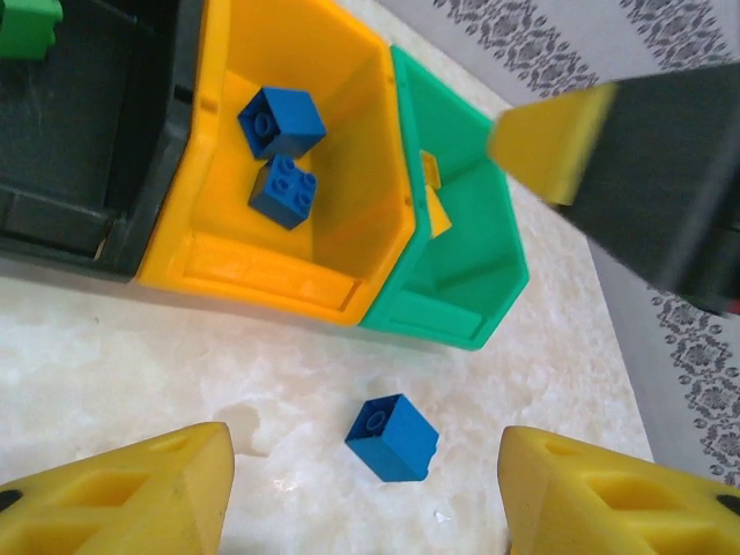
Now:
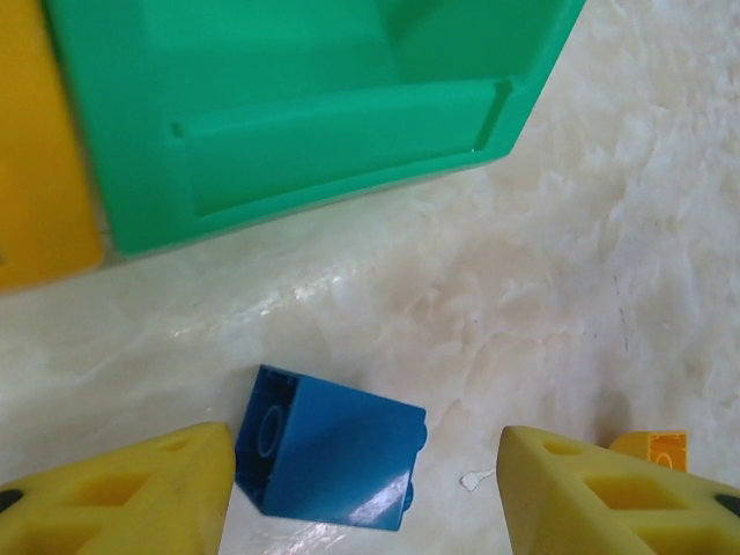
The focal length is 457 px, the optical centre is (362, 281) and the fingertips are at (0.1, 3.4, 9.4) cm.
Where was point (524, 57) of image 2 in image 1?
[493, 310]
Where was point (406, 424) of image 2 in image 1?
[431, 436]
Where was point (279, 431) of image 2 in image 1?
[383, 420]
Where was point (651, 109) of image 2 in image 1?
[547, 366]
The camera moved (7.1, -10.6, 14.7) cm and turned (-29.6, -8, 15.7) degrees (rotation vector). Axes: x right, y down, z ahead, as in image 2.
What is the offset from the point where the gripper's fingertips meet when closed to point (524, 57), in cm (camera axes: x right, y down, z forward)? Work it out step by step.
Match in image 1: (493, 310)
Lens distortion: small
Corrected for the turn = (493, 310) rotated by (29.6, 8, -15.7) degrees = (557, -2)
Disparity in y = -2 - 57 = -59 px
Pixels from centre = -2 - 281 = -283 px
Depth = (focal length × move down - pixels from centre × move ahead) / disparity = (457 × (-10.6) - (-283) × 14.7) / (-59) = (-4844.2 - (-4160.1)) / (-59) = -684.1 / (-59) = 11.6 cm
Right of the camera = (x - centre x) × depth / focal length = (524 - 362) × 11.6 / 457 = 4.1 cm
Down from the camera = (y - centre y) × depth / focal length = (57 - 281) × 11.6 / 457 = -5.7 cm
From the fingertips = (right, down, depth) - fingertips = (4.1, -5.7, 11.6) - (0.1, 3.4, 9.4) = (4.0, -9.1, 2.2) cm
Between the fingers? no
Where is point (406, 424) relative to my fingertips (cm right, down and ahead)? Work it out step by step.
Match in image 1: (431, 436)
Lens distortion: small
Corrected for the turn = (431, 436) rotated by (29.6, 8, -15.7) degrees = (503, 163)
Disparity in y = 163 - 424 = -261 px
Pixels from centre = 163 - 281 = -118 px
Depth = (focal length × move down - pixels from centre × move ahead) / disparity = (457 × (-10.6) - (-118) × 14.7) / (-261) = (-4844.2 - (-1734.6)) / (-261) = -3109.6 / (-261) = 11.9 cm
Right of the camera = (x - centre x) × depth / focal length = (406 - 362) × 11.9 / 457 = 1.1 cm
Down from the camera = (y - centre y) × depth / focal length = (424 - 281) × 11.9 / 457 = 3.7 cm
From the fingertips = (right, down, depth) - fingertips = (1.1, 3.7, 11.9) - (0.1, 3.4, 9.4) = (1.0, 0.3, 2.5) cm
Between the fingers? no
